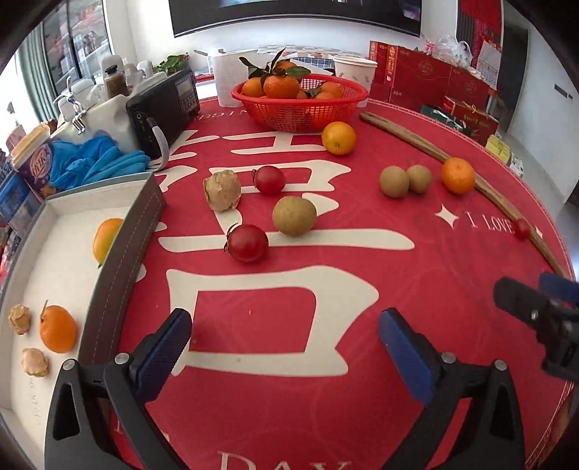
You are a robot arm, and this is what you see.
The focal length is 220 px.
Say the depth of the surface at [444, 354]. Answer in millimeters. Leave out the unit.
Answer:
61
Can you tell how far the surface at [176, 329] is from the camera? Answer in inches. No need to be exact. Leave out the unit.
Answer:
3
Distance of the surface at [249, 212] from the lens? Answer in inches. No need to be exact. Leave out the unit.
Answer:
6
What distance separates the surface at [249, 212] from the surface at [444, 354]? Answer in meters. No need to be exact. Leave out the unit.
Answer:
0.15
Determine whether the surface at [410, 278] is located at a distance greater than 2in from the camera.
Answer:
Yes
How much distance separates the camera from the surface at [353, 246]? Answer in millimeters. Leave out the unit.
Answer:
139
